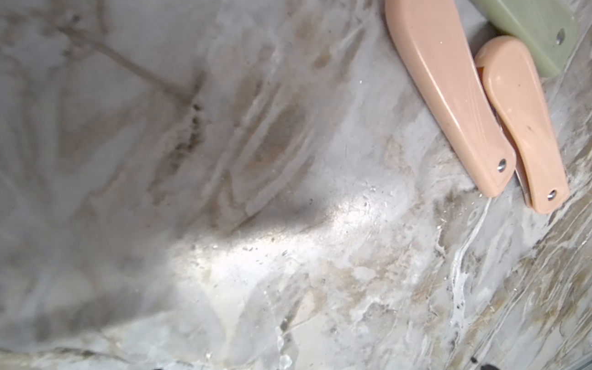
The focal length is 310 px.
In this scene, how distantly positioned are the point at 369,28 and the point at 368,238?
77 millimetres

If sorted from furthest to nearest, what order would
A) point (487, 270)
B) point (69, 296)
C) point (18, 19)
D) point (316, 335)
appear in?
point (487, 270) → point (316, 335) → point (69, 296) → point (18, 19)

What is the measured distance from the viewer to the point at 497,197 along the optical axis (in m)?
0.150

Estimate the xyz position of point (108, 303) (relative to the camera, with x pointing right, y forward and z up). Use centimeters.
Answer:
(-6.3, 10.8, -3.8)

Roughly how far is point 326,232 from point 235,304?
45 mm

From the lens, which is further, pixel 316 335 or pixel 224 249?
pixel 316 335

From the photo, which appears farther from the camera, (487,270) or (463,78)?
(487,270)

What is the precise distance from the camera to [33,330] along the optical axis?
0.104 metres

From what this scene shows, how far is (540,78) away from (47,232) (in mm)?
199

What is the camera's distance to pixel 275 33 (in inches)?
3.89

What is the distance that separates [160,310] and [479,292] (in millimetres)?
168

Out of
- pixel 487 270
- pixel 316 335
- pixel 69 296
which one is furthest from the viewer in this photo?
pixel 487 270

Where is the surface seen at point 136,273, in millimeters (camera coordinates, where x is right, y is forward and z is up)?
(-53, 108, -28)

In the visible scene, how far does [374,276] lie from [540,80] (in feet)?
0.378

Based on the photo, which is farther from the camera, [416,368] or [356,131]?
[416,368]

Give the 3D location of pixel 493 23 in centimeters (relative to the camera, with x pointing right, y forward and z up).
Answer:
(7.7, 11.8, 5.9)

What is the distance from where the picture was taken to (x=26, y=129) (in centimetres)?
8.9

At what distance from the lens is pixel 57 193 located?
95 millimetres

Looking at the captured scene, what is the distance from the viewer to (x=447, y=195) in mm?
139

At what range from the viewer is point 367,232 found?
13.2cm

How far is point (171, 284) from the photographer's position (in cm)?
11.2

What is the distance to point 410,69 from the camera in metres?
0.110

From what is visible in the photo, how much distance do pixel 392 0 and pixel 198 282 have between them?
112 mm
